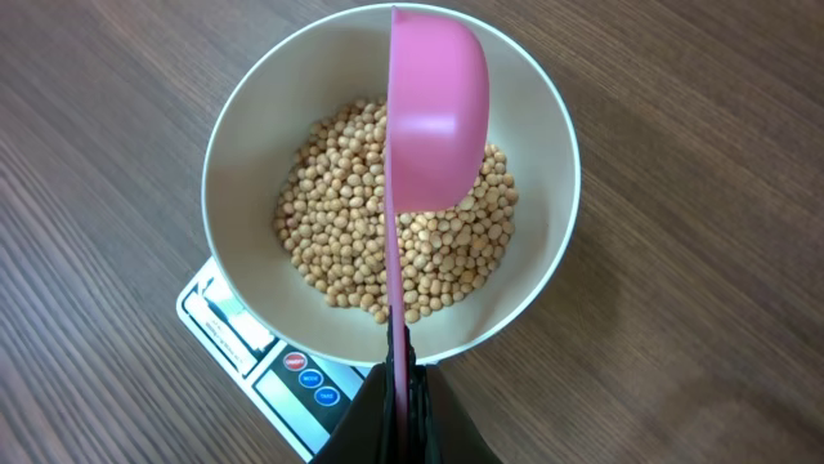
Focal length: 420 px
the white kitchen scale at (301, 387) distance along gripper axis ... 11.6 centimeters
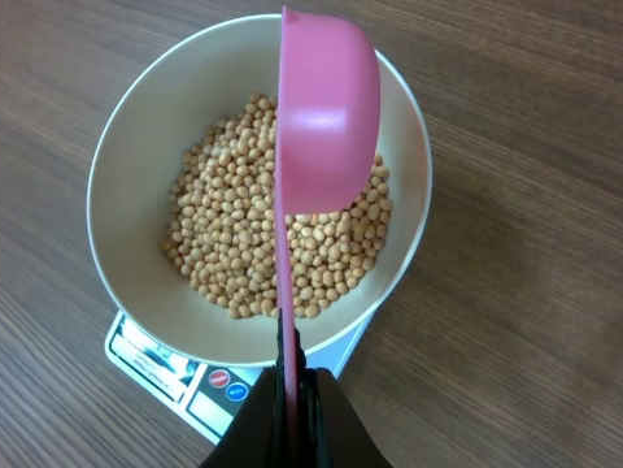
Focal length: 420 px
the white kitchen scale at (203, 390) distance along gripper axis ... 13.0 centimeters
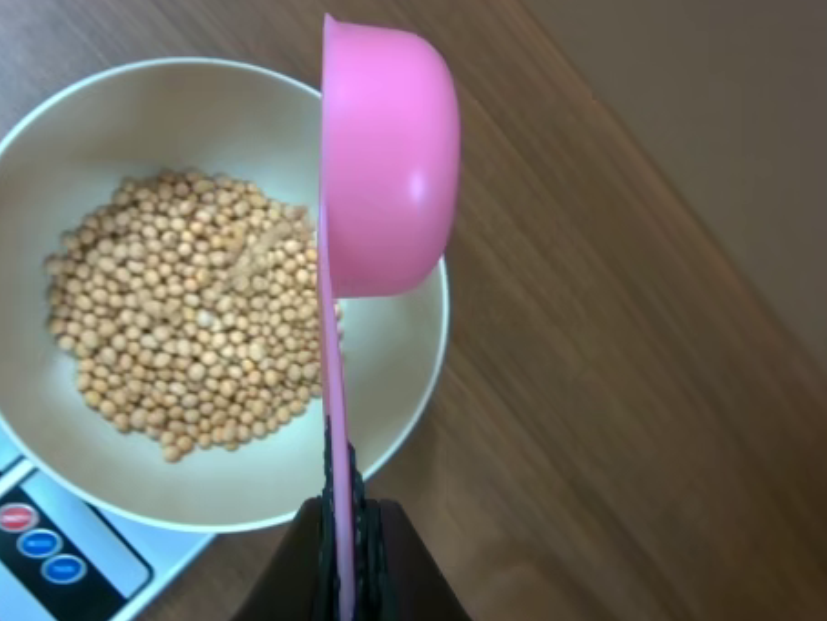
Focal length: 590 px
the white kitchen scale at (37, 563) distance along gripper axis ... 10.0 centimeters
